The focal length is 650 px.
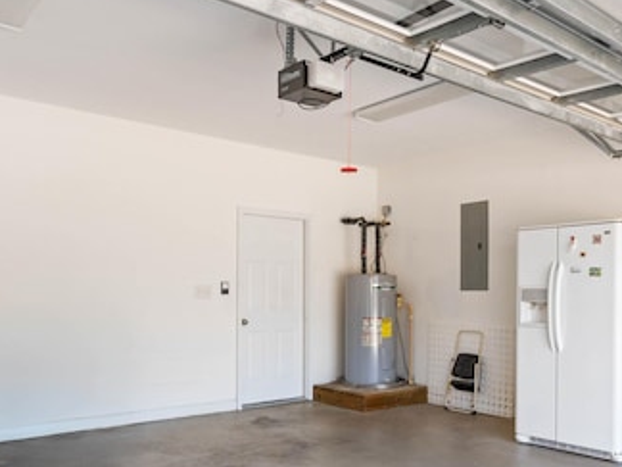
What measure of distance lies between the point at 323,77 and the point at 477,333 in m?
4.13

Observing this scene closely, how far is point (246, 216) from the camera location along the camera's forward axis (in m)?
7.10

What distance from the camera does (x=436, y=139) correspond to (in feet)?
20.8

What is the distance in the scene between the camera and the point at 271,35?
152 inches

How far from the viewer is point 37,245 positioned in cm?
593

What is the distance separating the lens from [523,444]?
515 centimetres

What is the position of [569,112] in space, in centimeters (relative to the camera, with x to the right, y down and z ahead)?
(179, -84, 430)

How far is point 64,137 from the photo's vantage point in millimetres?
6063

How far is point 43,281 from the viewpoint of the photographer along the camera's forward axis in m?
5.93

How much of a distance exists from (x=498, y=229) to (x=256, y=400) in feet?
10.4

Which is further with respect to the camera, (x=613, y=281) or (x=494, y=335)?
(x=494, y=335)

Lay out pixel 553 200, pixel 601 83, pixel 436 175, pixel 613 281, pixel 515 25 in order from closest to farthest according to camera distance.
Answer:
pixel 515 25 < pixel 601 83 < pixel 613 281 < pixel 553 200 < pixel 436 175

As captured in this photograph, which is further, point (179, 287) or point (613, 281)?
point (179, 287)

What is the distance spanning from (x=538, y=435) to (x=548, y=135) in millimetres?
2729

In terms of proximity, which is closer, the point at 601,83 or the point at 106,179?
the point at 601,83

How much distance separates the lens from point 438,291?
7.16 meters

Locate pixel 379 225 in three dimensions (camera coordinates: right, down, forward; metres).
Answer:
(0.84, -0.09, 7.78)

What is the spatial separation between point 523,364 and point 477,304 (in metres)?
1.48

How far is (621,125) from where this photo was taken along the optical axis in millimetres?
4737

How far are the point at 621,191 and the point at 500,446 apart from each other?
2471 mm

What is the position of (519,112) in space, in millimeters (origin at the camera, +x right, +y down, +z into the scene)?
(1689, -980, 5091)

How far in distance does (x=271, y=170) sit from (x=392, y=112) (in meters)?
2.18

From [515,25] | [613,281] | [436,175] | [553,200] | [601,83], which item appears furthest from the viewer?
[436,175]
